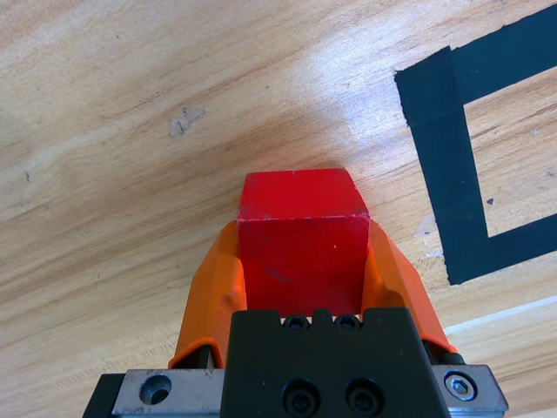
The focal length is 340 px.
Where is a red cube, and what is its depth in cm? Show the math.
Pixel: (305, 218)
Endpoints: (239, 245), (367, 240)
Size in the image = √((367 - 239)² + (245 - 240)²) = 128 px
Physical size ≈ 4.0 cm
Distance = focal length · physical size / size in the image = 340 · 4.0 / 128 = 10.6 cm
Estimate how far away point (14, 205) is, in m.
0.146
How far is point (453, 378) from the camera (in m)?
0.072
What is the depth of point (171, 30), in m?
0.115
